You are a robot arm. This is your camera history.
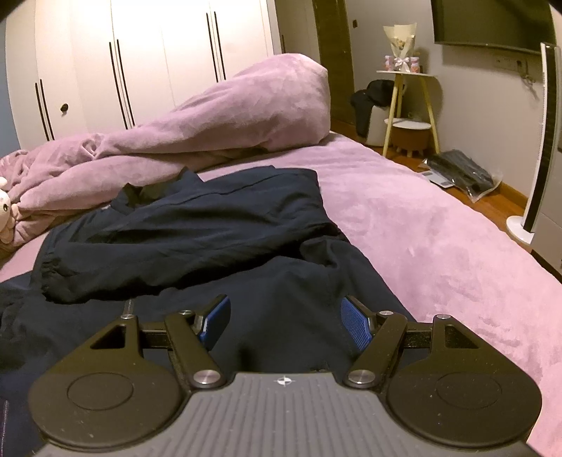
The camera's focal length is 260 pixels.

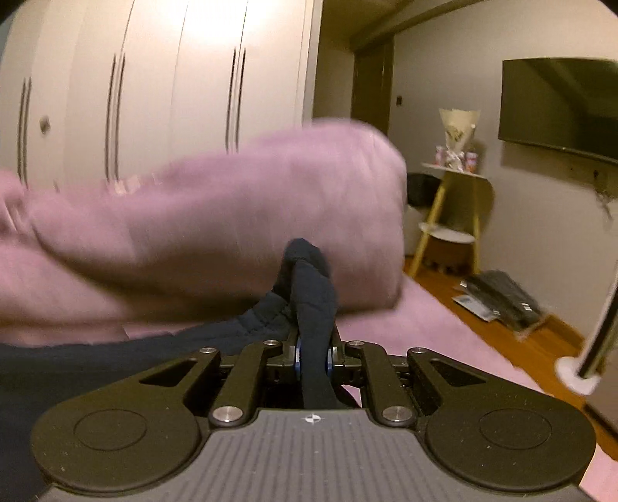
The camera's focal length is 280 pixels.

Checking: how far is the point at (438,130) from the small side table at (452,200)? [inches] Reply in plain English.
As the crow flies, the point at (438,130) to the small side table at (452,200) is 24.3 in.
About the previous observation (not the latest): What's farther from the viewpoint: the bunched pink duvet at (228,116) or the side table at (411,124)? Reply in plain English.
When the bunched pink duvet at (228,116) and the side table at (411,124) are compared by camera distance, the farther is the side table.
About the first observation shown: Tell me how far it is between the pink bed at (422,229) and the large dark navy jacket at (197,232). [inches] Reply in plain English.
The pink bed at (422,229) and the large dark navy jacket at (197,232) are 10.8 in apart.
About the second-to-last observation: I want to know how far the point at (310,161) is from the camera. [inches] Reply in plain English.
The estimated depth of the point at (310,161) from the camera is 21.2 in.
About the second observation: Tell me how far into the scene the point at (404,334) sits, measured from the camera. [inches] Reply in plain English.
The picture puts the point at (404,334) at a depth of 13.1 in.
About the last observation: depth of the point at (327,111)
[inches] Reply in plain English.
The point at (327,111) sits 127.9 in from the camera.
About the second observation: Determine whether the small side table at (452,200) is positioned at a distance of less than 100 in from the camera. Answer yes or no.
yes
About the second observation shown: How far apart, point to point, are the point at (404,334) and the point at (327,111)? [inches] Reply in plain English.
Going straight from the point at (404,334) to the point at (327,111) covers 137.4 in.
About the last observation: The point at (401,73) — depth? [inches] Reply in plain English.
The point at (401,73) is at a depth of 90.1 in.
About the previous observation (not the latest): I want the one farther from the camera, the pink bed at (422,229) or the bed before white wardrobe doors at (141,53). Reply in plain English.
Given the pink bed at (422,229) and the bed before white wardrobe doors at (141,53), the farther one from the lens is the bed before white wardrobe doors.
